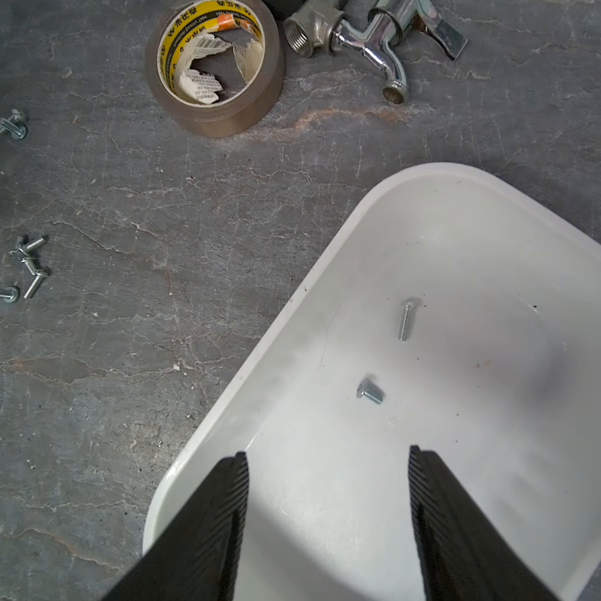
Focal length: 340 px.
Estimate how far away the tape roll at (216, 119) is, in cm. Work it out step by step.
Real size ≈ 10.1 cm
Edges: (145, 68), (284, 68)
Size in the image = 284 - 145 = 139 px
Distance = focal length · real size / size in the image = 340 · 10.1 / 139 = 24.7 cm
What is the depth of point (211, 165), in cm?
25.0
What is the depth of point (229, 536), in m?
0.087
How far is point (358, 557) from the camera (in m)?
0.201
